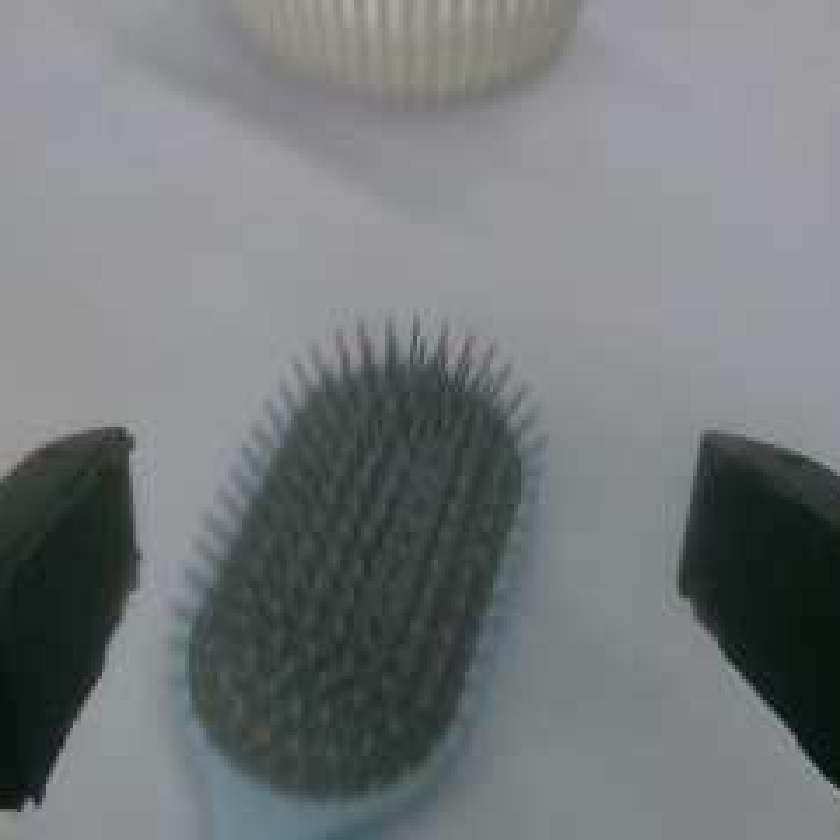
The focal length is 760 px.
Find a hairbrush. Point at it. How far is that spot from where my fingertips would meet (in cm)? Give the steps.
Where the fingertips would meet: at (398, 464), depth ≈ 11.2 cm
Hairbrush: at (341, 621), depth ≈ 18.9 cm
Ahead = object depth − fingertip depth = 18.9 − 11.2 = 7.7 cm
Right of the fingertips ≈ -0.8 cm
Down from the fingertips ≈ 4.4 cm
Straight-line distance = √(ahead² + right² + down²) = √(7.7² + (-0.8)² + 4.4²) = 8.9 cm
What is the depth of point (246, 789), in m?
0.173
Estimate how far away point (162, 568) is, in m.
0.200
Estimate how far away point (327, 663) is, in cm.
18.5
